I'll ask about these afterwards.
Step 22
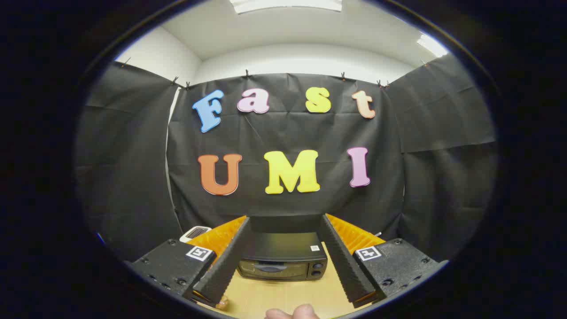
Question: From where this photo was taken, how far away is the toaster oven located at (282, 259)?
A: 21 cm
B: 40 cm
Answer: B

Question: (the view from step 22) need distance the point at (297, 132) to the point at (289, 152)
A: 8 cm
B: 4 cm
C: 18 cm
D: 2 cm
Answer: C

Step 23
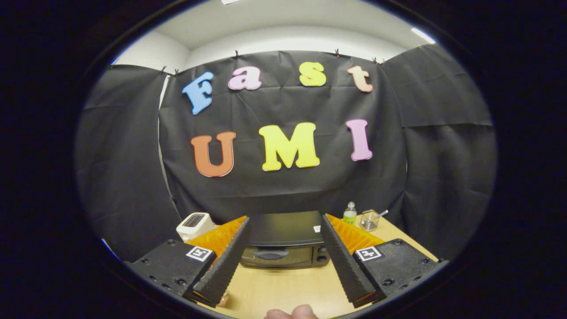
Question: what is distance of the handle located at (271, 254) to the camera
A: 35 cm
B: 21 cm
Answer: A

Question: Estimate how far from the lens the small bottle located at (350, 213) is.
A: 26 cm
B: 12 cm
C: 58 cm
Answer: C

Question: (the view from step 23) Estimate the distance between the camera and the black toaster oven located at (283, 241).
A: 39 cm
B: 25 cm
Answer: A

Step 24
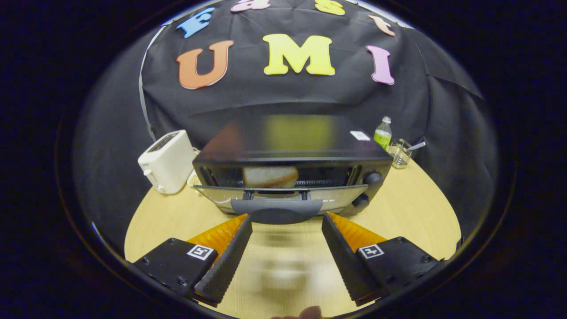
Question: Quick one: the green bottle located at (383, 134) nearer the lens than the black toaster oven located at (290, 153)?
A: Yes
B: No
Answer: B

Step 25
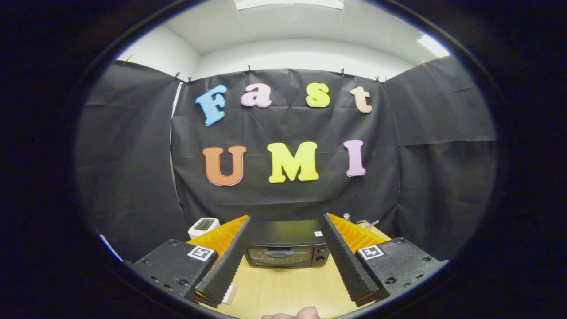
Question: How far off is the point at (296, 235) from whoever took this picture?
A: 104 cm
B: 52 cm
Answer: B

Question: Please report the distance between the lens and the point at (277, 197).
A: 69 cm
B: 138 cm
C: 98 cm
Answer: C

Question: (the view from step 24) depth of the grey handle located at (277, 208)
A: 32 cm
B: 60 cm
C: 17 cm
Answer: C

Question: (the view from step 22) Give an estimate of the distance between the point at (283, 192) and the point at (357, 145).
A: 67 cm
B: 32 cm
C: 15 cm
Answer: A

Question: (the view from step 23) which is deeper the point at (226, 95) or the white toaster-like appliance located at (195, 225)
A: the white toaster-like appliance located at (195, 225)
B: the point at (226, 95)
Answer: B

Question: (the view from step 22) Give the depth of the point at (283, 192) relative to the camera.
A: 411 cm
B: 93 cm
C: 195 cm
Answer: B

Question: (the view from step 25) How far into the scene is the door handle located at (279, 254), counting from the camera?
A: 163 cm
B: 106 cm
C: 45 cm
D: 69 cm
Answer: C

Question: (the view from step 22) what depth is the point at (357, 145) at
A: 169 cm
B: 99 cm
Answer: B

